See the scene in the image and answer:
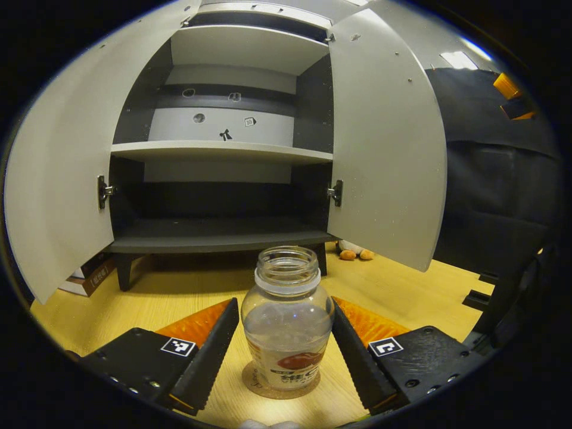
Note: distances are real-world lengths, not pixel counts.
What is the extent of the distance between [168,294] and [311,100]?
2.277 ft

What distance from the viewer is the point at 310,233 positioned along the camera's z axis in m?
0.409

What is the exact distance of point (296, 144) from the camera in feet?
1.939

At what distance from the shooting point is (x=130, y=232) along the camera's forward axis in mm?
306

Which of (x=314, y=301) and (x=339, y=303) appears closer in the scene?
(x=314, y=301)

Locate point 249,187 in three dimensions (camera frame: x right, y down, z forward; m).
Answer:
(-0.112, -0.094, 0.582)

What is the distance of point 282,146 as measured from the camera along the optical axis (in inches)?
13.08

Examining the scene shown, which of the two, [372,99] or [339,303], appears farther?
[372,99]

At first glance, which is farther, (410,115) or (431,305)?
(431,305)

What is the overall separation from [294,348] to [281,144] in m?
0.636

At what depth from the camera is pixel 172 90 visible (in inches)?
16.03

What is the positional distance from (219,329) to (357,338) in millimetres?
85

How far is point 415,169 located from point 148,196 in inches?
24.96

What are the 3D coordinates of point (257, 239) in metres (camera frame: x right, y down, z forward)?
(-0.056, 0.055, 0.360)

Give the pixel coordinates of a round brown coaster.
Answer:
(255, 381)

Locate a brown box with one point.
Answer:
(93, 277)

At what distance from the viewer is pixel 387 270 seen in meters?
0.475

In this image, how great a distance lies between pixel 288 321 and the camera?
3.89 inches

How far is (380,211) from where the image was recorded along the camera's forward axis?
0.940 feet
